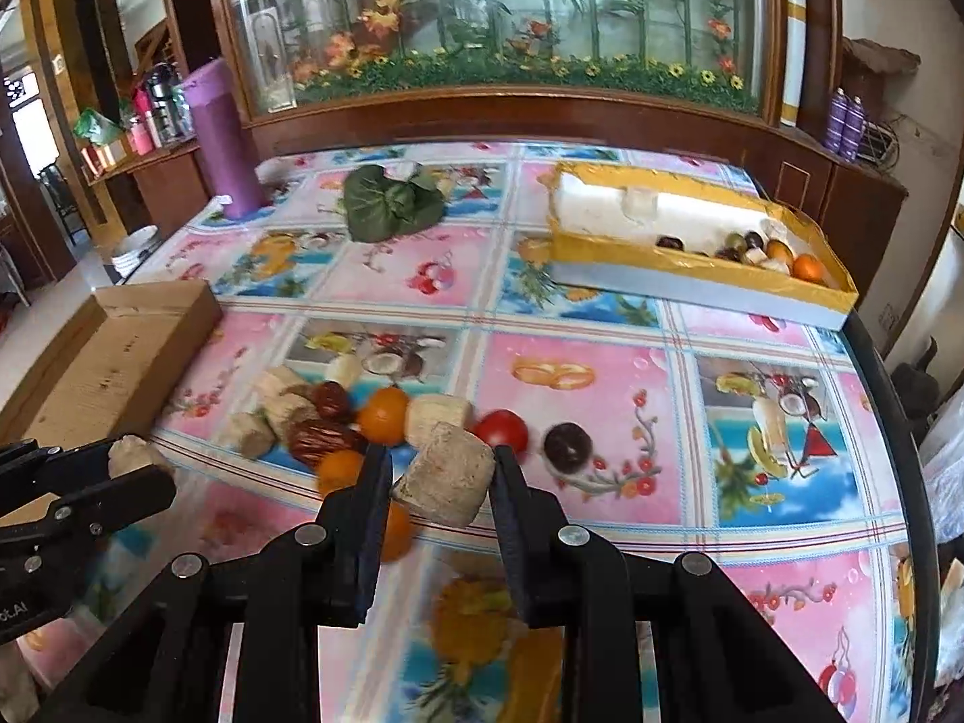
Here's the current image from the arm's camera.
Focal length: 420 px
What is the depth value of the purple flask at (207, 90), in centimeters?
37.9 cm
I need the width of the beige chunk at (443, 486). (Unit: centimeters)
2.1 cm
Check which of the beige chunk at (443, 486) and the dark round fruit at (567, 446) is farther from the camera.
the dark round fruit
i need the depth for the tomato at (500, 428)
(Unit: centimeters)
20.1 cm
